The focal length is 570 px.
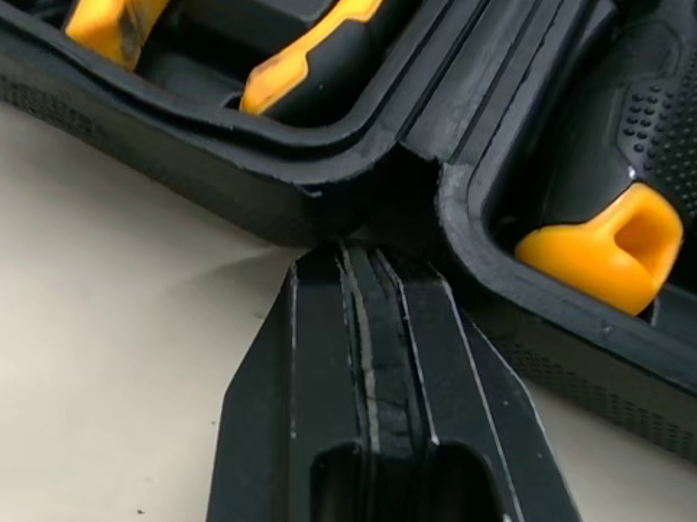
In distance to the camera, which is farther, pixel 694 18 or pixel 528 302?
pixel 694 18

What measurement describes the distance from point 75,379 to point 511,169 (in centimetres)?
7.6

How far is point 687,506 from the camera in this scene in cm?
9.2

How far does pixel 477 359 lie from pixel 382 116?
0.038 m

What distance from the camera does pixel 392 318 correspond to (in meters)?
0.066

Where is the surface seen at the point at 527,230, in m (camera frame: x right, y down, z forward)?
(0.027, -0.005, 0.087)

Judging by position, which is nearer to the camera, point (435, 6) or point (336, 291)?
point (336, 291)

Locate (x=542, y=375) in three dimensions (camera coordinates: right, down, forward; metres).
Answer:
(0.029, 0.017, 0.085)

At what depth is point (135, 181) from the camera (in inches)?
4.20

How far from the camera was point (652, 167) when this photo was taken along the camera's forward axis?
3.30 inches

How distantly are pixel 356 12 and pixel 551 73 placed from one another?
0.106 ft

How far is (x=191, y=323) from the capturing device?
3.82 inches

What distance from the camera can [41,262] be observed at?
99 mm

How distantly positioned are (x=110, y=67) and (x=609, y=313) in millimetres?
73

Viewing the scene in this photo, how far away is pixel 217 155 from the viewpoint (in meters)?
0.076

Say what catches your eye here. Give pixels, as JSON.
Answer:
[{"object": "hinge", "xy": [385, 195]}]

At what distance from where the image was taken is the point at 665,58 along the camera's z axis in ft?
0.311
